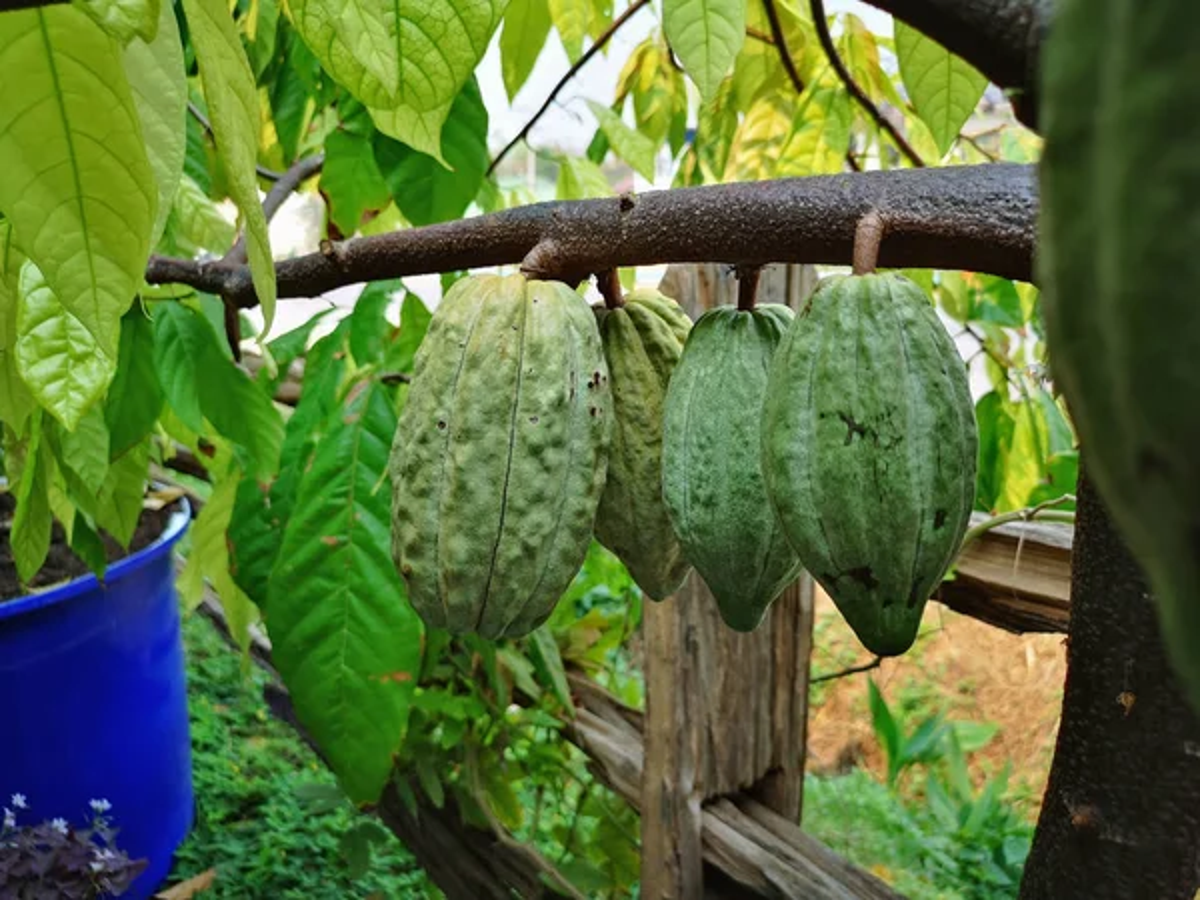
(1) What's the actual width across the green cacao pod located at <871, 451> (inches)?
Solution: 3.3 inches
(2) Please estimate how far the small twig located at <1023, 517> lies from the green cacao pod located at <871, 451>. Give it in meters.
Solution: 0.555 meters
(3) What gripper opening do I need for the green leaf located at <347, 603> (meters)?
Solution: 0.083 meters
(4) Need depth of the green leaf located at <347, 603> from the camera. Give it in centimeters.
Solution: 103.3 centimeters
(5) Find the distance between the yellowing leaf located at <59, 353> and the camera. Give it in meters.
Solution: 0.797 meters
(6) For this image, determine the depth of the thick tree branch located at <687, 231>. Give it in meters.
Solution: 0.759 meters
